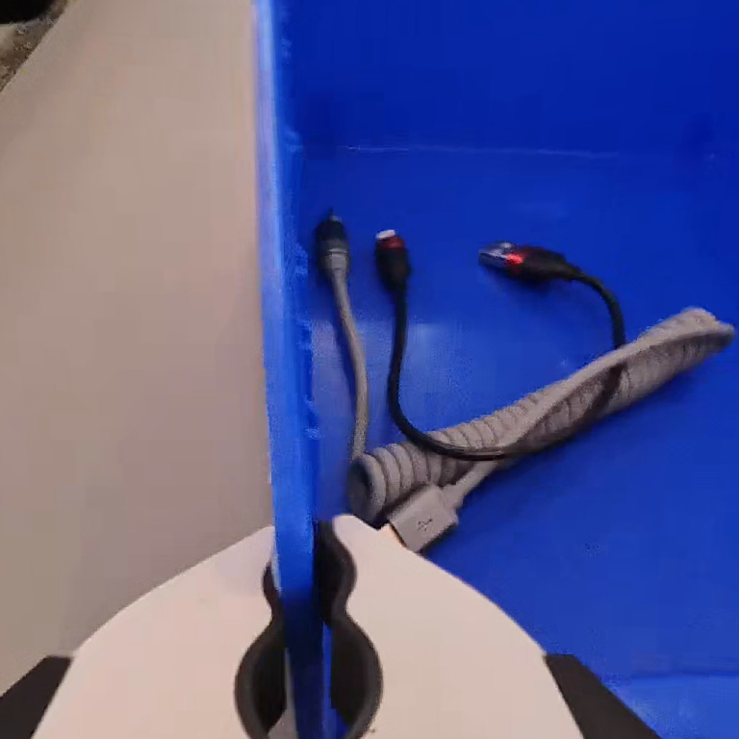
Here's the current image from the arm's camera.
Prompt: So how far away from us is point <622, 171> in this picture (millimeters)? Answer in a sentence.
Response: Point <622, 171> lies at roughly 367 millimeters from the camera.

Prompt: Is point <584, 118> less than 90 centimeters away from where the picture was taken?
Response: Yes

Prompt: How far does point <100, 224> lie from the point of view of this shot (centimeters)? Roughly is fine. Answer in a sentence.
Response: The distance from the camera to point <100, 224> is 31 centimeters.

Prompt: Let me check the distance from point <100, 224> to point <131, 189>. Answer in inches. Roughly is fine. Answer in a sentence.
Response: A string stretched from point <100, 224> to point <131, 189> would measure 1 inch.

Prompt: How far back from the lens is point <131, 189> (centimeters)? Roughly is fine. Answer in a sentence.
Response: From where the picture was taken, point <131, 189> is about 33 centimeters away.

